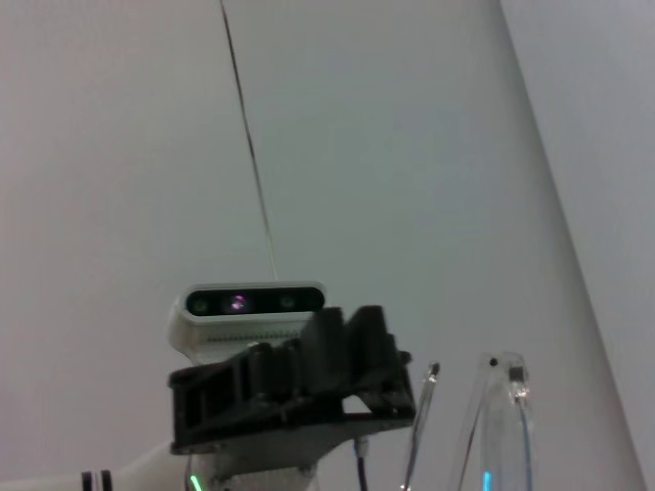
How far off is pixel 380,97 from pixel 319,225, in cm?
17.6

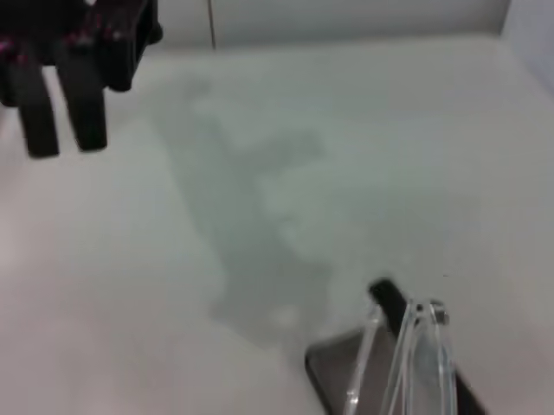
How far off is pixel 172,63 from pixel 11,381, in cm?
42.0

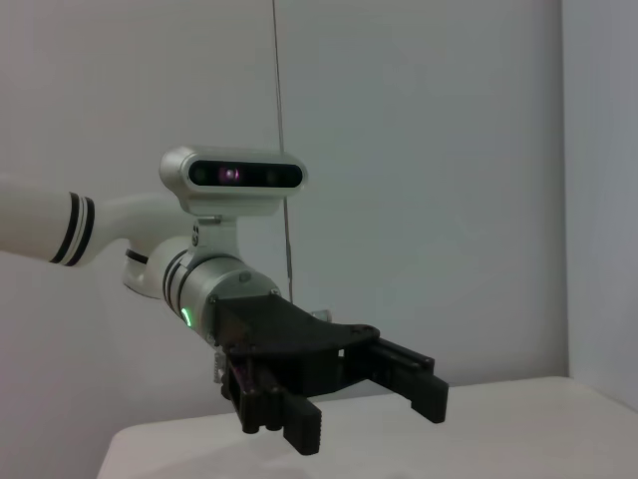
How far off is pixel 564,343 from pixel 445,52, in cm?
42.6

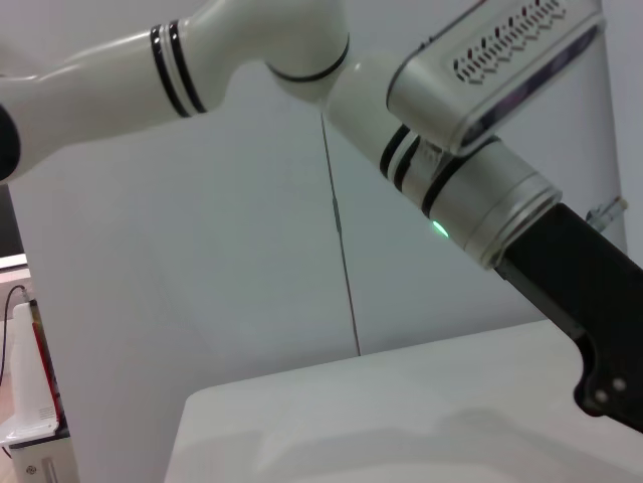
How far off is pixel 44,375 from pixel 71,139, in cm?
177.4

